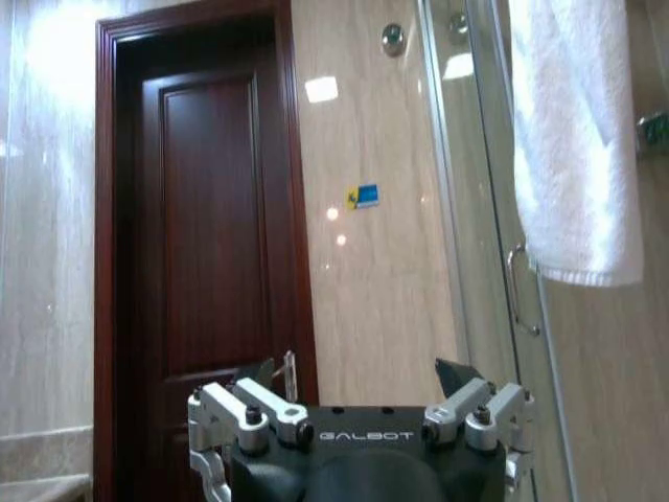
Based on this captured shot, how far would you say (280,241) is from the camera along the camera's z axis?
139.9cm

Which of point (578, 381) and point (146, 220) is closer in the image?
point (578, 381)

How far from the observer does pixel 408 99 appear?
1352mm

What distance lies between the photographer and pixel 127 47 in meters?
1.471

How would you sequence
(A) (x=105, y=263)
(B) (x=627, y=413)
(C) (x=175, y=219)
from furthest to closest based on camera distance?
(C) (x=175, y=219) > (A) (x=105, y=263) > (B) (x=627, y=413)

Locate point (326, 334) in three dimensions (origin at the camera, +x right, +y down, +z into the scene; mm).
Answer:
(-43, 214, 1251)

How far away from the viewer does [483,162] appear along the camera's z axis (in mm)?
1225

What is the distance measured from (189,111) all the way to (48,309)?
81.2 cm

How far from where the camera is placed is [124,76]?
58.32 inches

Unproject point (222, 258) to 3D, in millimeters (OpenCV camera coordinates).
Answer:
(-482, 7, 1406)

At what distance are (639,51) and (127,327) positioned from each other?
2.071 meters

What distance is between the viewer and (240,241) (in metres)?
1.411

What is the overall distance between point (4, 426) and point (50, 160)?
2.557 feet

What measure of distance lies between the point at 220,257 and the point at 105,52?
32.16 inches

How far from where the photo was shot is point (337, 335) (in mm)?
1249

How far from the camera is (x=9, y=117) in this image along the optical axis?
1418 millimetres

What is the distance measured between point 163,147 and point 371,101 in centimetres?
91.5

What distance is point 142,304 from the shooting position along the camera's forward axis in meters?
1.394

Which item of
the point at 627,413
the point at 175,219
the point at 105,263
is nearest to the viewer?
the point at 627,413

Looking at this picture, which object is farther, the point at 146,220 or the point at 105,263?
the point at 146,220

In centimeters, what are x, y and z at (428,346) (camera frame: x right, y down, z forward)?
(32.4, 24.4, 122.6)

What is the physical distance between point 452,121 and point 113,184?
1.346 m
